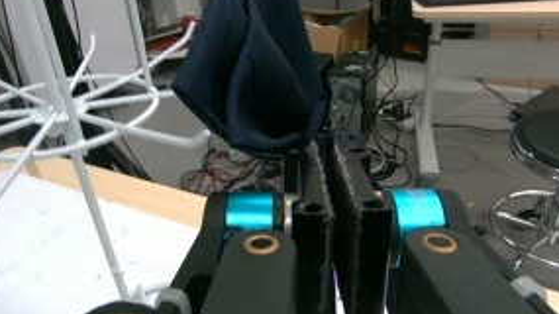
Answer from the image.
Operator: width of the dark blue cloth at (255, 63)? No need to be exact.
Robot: Maybe 2 inches.
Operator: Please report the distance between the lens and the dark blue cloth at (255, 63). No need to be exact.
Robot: Around 4 inches.
